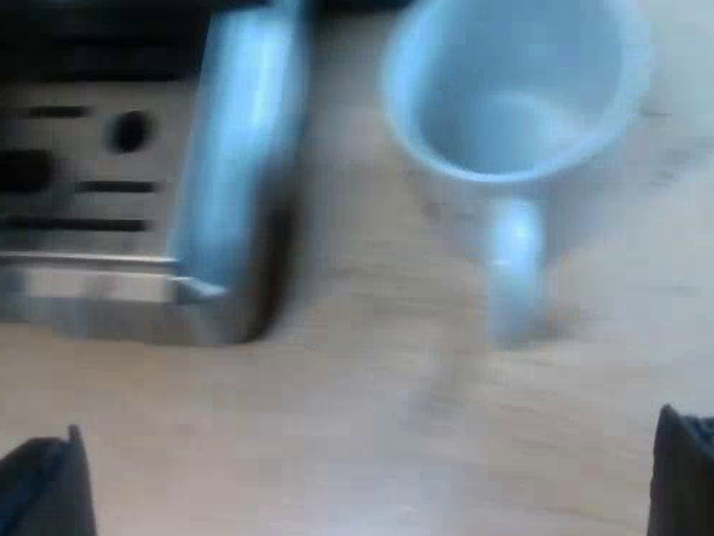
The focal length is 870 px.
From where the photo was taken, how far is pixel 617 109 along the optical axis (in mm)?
283

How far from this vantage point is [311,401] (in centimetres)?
37.0

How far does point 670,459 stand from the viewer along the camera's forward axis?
3.90 inches

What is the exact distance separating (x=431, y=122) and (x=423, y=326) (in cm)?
8.5

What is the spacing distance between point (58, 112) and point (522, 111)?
0.193m

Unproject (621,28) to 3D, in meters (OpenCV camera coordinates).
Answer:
(0.086, -0.078, 0.290)

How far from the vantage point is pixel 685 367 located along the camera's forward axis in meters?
0.344

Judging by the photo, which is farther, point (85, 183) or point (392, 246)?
point (392, 246)

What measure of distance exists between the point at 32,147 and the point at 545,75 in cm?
20.9

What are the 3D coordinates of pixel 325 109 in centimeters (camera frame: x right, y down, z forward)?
(-1.5, -7.3, 40.9)

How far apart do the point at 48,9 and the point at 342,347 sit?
0.191 metres

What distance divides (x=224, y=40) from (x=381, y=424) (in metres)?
0.169

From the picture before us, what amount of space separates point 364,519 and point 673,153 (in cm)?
19.9

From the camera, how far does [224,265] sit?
33.7cm

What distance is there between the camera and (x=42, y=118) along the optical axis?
0.370 meters

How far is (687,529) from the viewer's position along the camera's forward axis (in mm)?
95

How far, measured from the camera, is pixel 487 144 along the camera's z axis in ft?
1.250

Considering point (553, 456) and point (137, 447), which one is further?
point (137, 447)

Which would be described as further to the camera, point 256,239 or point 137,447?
point 137,447

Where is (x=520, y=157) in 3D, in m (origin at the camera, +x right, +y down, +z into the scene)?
(0.070, -0.047, 0.377)

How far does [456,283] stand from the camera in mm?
372
